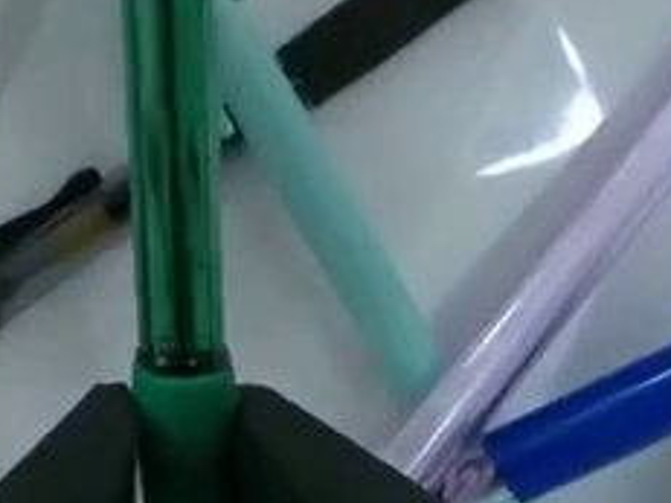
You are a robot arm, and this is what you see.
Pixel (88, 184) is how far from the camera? 0.148 metres
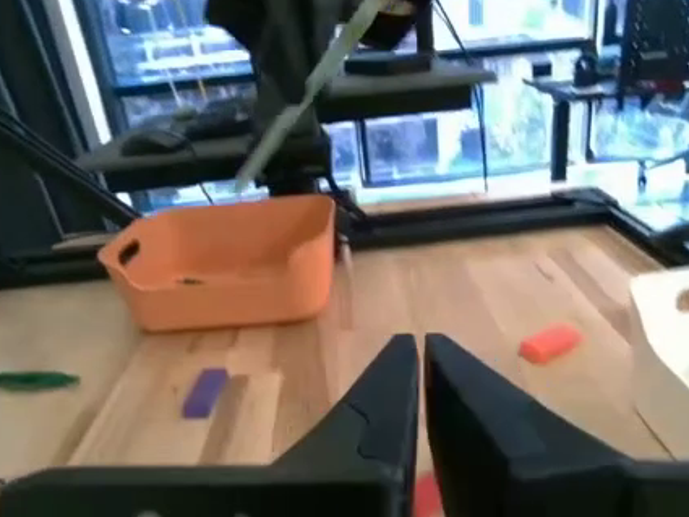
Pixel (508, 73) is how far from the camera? 3.201 metres
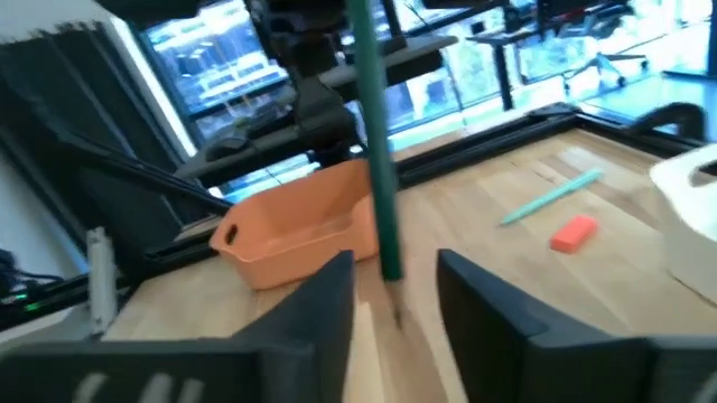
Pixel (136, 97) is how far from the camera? 2.805 metres
